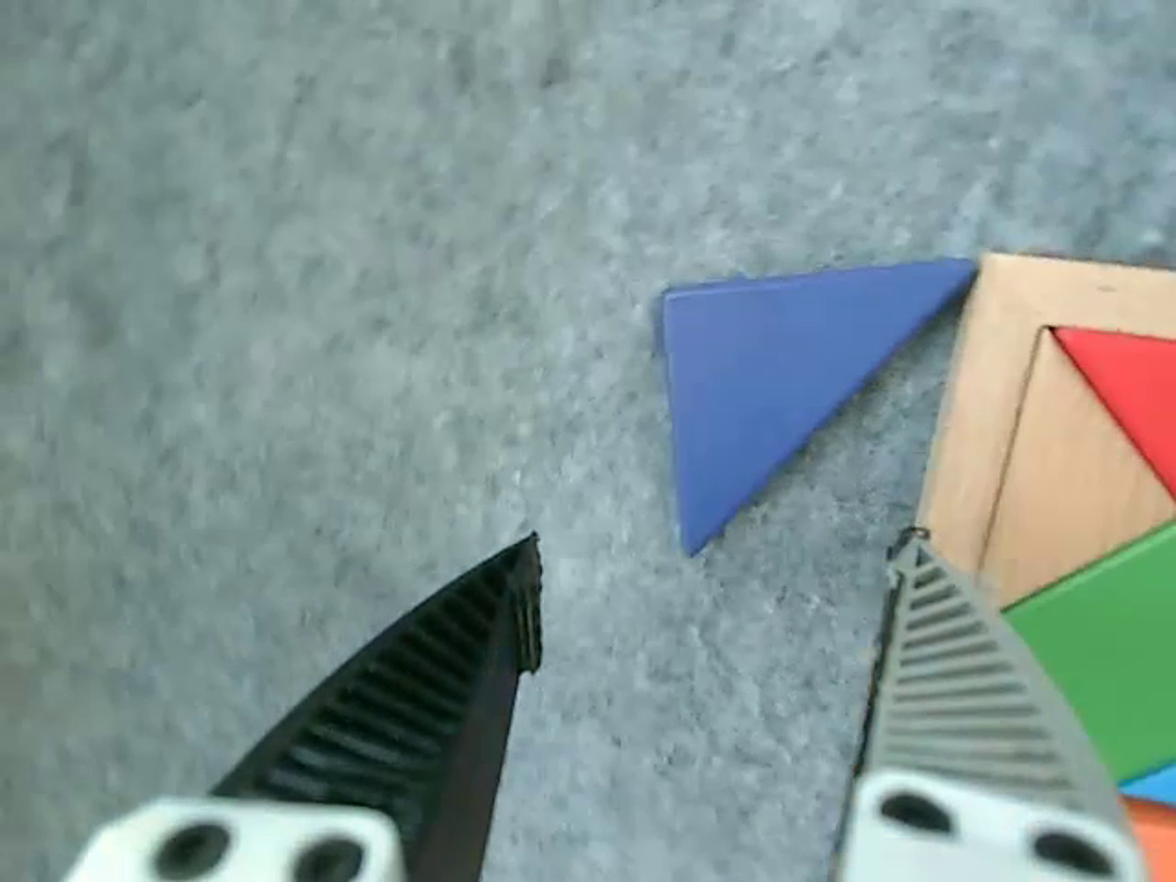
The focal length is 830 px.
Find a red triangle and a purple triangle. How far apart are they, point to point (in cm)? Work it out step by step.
Red triangle: at (1129, 368), depth ~ 12.0 cm
Purple triangle: at (765, 353), depth ~ 13.3 cm
Gap across the image ~ 5.0 cm
Depth gap = 13.3 - 12.0 = 1.3 cm
Total distance = sqrt(gap across the image**2 + depth gap**2) = sqrt(5.0**2 + 1.3**2) = 5.2 cm
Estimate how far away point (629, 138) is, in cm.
13.9
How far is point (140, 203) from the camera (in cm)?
16.9
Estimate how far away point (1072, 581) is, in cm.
12.8
